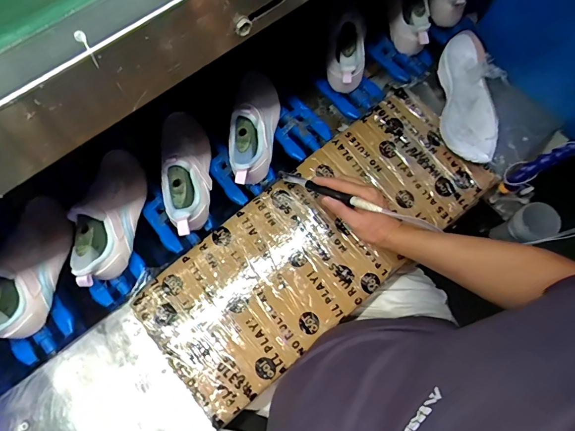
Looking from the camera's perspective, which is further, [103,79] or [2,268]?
[2,268]

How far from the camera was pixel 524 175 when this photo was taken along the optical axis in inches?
23.86

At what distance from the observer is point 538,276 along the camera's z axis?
45.4 centimetres

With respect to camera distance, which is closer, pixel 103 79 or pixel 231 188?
pixel 103 79

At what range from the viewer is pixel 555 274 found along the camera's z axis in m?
0.448

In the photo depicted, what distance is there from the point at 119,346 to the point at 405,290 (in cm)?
46.8

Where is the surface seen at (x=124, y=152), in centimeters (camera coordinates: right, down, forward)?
(-28.4, -10.9, 64.1)

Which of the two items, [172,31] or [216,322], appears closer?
[172,31]

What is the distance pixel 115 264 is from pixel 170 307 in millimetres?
113

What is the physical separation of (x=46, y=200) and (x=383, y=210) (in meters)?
0.554

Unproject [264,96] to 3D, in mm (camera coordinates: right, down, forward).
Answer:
(-41, -219, 674)

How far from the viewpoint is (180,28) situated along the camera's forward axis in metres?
0.294

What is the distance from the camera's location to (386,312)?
0.612m

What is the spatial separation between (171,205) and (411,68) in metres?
0.557

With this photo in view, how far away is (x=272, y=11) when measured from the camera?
1.167ft

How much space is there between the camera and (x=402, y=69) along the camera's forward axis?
773mm

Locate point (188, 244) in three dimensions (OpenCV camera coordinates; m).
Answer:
(-0.172, 0.051, 0.640)

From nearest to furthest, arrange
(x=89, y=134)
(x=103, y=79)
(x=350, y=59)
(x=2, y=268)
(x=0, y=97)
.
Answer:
(x=0, y=97)
(x=103, y=79)
(x=89, y=134)
(x=2, y=268)
(x=350, y=59)

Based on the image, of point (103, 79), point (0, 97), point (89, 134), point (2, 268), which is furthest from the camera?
point (2, 268)

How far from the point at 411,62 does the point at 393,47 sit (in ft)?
0.158

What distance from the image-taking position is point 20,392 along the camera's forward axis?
535 millimetres

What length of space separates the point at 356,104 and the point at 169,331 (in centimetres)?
53.4

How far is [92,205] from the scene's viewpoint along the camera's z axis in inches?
21.58
